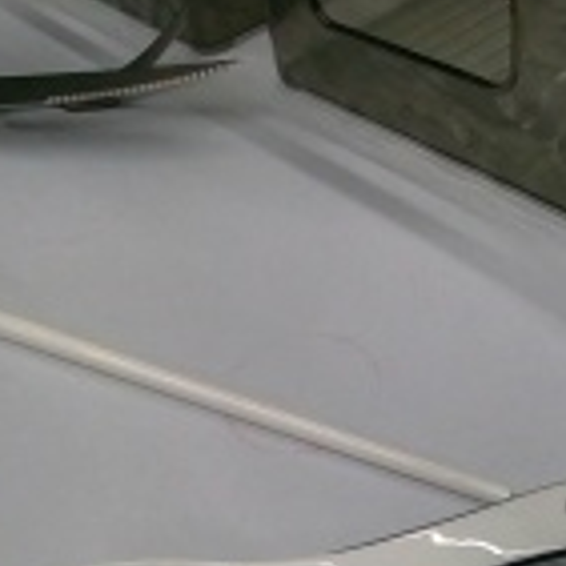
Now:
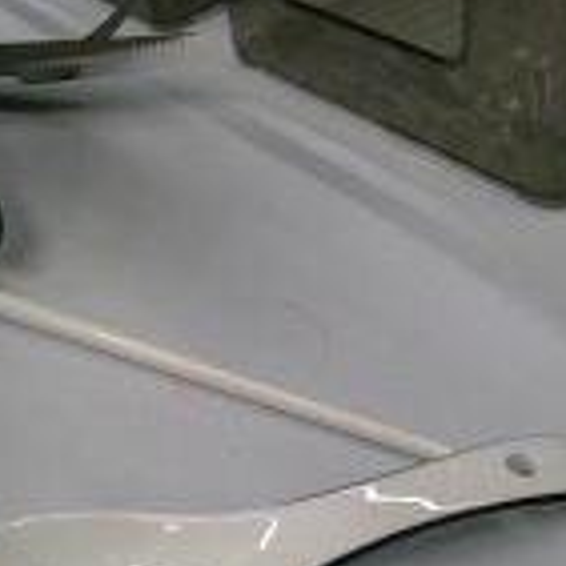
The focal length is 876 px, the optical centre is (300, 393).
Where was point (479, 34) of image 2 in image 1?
[527, 57]
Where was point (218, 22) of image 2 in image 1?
[261, 43]
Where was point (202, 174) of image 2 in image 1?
[247, 202]
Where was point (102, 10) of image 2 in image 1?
[145, 34]
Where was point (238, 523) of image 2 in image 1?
out of view
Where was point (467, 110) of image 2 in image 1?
[515, 133]
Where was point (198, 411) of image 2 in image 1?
[250, 450]
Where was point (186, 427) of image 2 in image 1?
[239, 467]
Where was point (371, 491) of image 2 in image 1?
[435, 535]
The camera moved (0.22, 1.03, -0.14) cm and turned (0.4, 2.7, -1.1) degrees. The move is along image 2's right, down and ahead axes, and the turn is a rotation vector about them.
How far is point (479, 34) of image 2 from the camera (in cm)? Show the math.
In image 1: (527, 57)
Lens distortion: small
Corrected for the turn = (527, 57) rotated by (-0.4, -2.7, 1.1) degrees = (489, 72)
Shift in y = 72 - 34 = 38 px
Pixels from centre = 72 - 393 = -321 px
Depth = (focal length * move down - pixels from centre * move ahead) / shift = (876 * 1.03 - (-321) * (-0.14)) / 38 = (902.28 - 44.94) / 38 = 857.34 / 38 = 22.6 cm
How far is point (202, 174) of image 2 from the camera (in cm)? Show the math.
In image 1: (247, 202)
Lens distortion: small
Corrected for the turn = (247, 202) rotated by (-0.4, -2.7, 1.1) degrees = (209, 206)
Shift in y = 206 - 174 = 32 px
Pixels from centre = 206 - 393 = -187 px
Depth = (focal length * move down - pixels from centre * move ahead) / shift = (876 * 1.03 - (-187) * (-0.14)) / 32 = (902.28 - 26.18) / 32 = 876.1 / 32 = 27.4 cm
